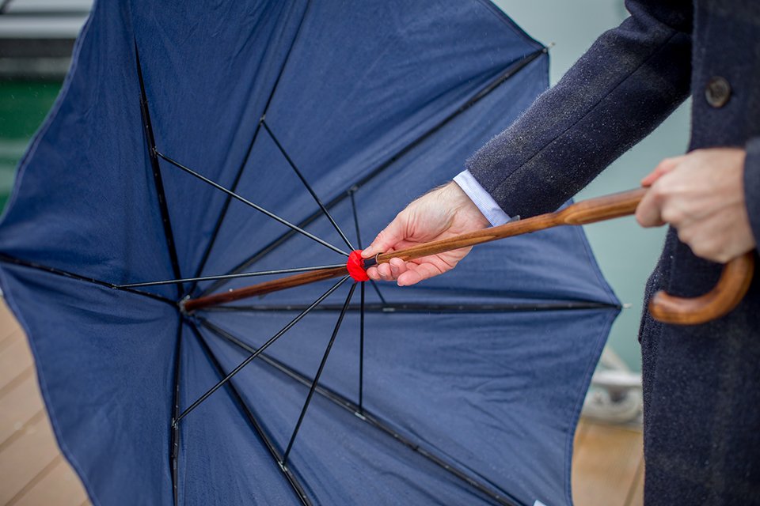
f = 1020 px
Depth of the light blue shirt cuff at column 481, row 198 from the viewer?

Somewhere near 123.4 centimeters.

